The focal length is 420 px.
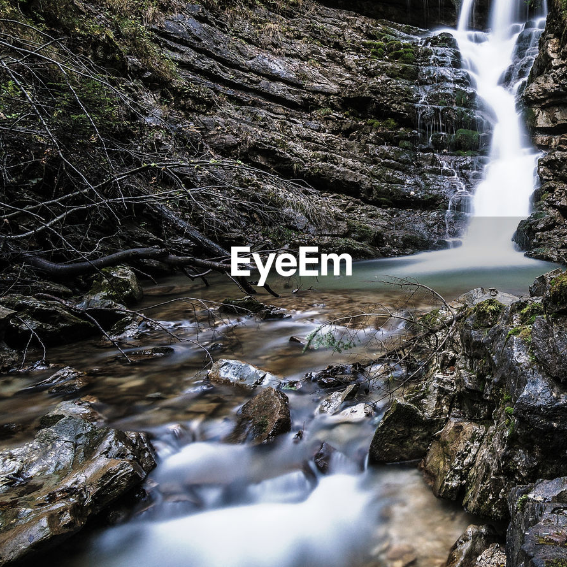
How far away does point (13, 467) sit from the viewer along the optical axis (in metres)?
3.12

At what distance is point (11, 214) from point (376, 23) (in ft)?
57.7

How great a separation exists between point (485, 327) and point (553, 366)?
0.91 metres

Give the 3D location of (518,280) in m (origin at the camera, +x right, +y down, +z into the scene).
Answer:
(4.97, -0.06, 8.44)

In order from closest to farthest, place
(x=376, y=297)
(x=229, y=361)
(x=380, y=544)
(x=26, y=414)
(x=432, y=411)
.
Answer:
1. (x=380, y=544)
2. (x=432, y=411)
3. (x=26, y=414)
4. (x=229, y=361)
5. (x=376, y=297)

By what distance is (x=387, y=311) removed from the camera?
6.20 m

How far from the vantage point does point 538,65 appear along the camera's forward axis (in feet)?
43.0

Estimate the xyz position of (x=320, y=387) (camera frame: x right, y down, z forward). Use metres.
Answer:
(0.41, 1.09, 4.50)

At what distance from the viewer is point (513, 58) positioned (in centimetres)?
1505

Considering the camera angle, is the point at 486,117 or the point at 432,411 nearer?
the point at 432,411

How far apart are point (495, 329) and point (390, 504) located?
1.51 metres

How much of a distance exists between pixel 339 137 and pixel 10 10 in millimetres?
8709

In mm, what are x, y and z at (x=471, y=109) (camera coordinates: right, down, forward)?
(6669, -6134, 13977)

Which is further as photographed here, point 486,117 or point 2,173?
point 486,117

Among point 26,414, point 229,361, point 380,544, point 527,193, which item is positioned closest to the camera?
point 380,544

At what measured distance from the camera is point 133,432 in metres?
3.76

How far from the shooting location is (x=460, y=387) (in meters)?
3.31

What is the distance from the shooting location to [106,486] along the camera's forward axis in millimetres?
3054

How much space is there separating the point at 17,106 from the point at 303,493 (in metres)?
5.94

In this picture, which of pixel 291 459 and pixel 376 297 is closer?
pixel 291 459

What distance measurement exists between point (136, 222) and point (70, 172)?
10.1ft

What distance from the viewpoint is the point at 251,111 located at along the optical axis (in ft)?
41.5

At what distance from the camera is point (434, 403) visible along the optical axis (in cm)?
340
